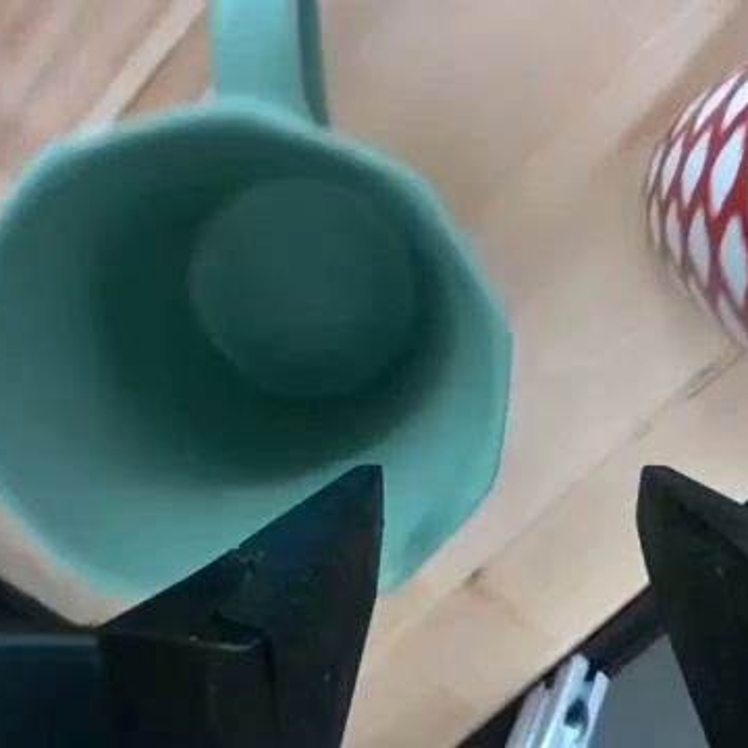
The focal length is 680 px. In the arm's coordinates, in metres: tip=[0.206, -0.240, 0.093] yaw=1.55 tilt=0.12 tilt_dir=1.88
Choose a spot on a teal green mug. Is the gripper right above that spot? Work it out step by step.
Teal green mug: at (231, 331)
Going straight down, the gripper lands at: (454, 339)
Error right in the picture ≈ -0.067 m
Error up in the picture ≈ 0.005 m
Picture right, in the arm's axes = (cos(yaw), sin(yaw)) = (cos(1.55), sin(1.55)) = (0.021, 1.000)
Picture up, in the arm's axes = (-sin(yaw), cos(yaw)) = (-1.000, 0.021)
Move = error right · picture right + error up · picture up = -0.067 · (0.021, 1.000) + 0.005 · (-1.000, 0.021) = (-0.006, -0.067) m
Target = tip + move = (0.206, -0.240) + (-0.006, -0.067) = (0.200, -0.307) m
Distance to move = √((-0.006)² + (-0.067)²) = 0.067 m
Lined up (within 0.02 m)? 0.067 ≥ 0.02, so no
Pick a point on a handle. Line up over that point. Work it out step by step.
Handle: at (277, 42)
Going straight down, the gripper lands at: (454, 339)
Error right in the picture ≈ -0.036 m
Error up in the picture ≈ 0.069 m
Picture right, in the arm's axes = (cos(yaw), sin(yaw)) = (cos(1.55), sin(1.55)) = (0.021, 1.000)
Picture up, in the arm's axes = (-sin(yaw), cos(yaw)) = (-1.000, 0.021)
Move = error right · picture right + error up · picture up = -0.036 · (0.021, 1.000) + 0.069 · (-1.000, 0.021) = (-0.070, -0.035) m
Target = tip + move = (0.206, -0.240) + (-0.070, -0.035) = (0.136, -0.275) m
Distance to move = √((-0.070)² + (-0.035)²) = 0.078 m
Already lined up (within 0.02 m)? 0.078 ≥ 0.02, so no
